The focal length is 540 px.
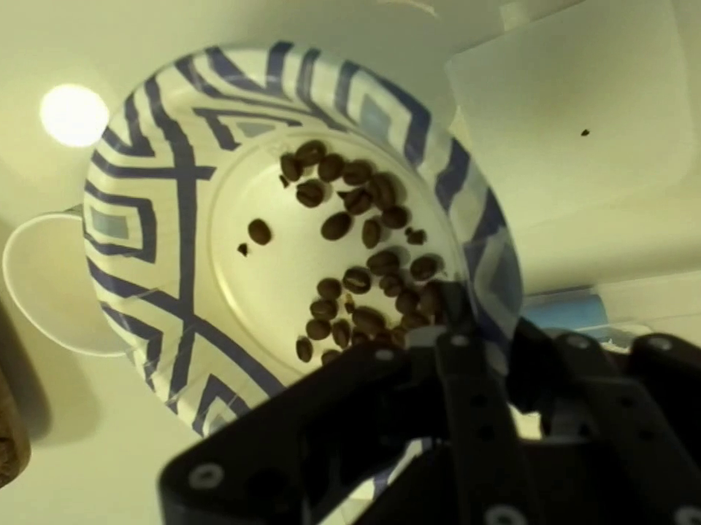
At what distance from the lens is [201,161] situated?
0.585ft

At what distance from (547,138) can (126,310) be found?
0.26 meters

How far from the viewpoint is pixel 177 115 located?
154 mm

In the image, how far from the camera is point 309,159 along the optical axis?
6.93 inches

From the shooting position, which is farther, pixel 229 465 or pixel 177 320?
pixel 177 320

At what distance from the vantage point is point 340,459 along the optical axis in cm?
11.0

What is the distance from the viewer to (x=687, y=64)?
11.68 inches

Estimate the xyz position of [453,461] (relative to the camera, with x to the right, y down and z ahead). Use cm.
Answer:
(1.6, 3.1, 8.2)

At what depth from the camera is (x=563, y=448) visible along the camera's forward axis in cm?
9.3

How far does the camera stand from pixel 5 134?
0.38 metres

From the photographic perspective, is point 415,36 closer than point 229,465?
No

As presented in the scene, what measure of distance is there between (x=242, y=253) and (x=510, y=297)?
4.21 inches

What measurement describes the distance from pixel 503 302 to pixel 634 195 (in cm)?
25.3

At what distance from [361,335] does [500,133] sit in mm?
194

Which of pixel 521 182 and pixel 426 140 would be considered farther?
pixel 521 182

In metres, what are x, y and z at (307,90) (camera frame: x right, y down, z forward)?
(-0.010, -0.042, 0.130)

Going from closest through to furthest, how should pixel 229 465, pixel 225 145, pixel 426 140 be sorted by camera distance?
pixel 229 465 → pixel 426 140 → pixel 225 145

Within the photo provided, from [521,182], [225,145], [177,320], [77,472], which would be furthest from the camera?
[77,472]

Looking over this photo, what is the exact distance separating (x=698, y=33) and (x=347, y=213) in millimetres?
245

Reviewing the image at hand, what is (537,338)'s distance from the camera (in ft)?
0.42

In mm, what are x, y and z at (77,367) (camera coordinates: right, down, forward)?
(-239, 93, 479)

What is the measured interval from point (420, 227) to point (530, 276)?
0.23m

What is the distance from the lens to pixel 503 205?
1.156 ft
